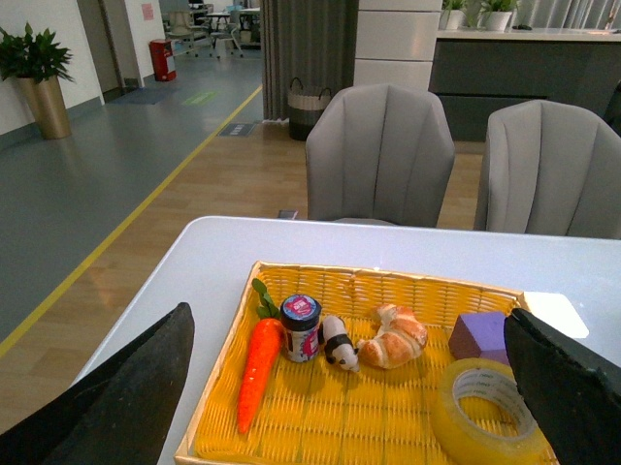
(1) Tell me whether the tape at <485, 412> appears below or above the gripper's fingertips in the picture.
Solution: below
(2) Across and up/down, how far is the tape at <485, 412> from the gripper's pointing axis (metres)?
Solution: 0.193 m to the right; 0.324 m down
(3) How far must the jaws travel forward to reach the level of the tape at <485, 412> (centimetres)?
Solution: 20.3 cm
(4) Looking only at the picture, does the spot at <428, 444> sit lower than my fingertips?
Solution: yes
